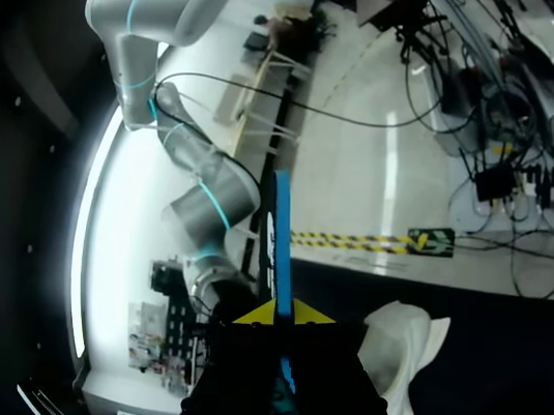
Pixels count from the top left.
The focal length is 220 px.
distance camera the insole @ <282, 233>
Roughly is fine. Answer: Roughly 0.10 m from the viewpoint.
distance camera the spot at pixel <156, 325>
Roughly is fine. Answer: Roughly 2.17 m from the viewpoint.
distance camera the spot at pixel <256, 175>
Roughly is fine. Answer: Roughly 3.34 m from the viewpoint.
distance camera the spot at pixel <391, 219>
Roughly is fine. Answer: Roughly 1.19 m from the viewpoint.
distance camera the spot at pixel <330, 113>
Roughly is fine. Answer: Roughly 2.24 m from the viewpoint.
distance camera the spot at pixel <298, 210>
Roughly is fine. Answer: Roughly 2.32 m from the viewpoint.
